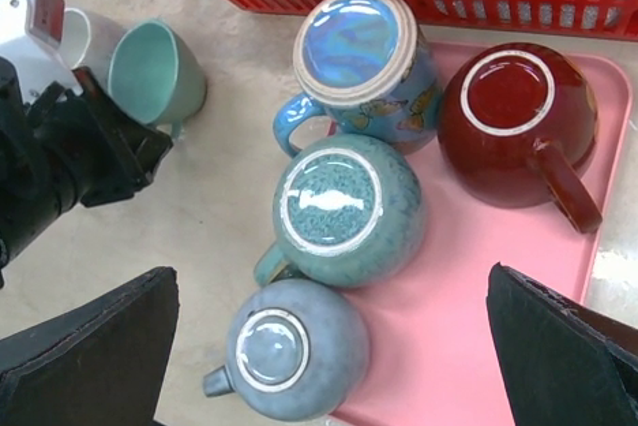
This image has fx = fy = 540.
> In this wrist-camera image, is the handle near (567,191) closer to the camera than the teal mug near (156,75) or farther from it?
Closer
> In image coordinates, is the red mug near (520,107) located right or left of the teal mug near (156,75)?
Right
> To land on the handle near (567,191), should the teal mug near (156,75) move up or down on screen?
Down
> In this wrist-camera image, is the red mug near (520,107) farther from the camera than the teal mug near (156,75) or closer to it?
Closer
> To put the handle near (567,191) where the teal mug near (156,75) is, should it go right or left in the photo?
Left
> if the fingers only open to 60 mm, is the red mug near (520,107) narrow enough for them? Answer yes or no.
No
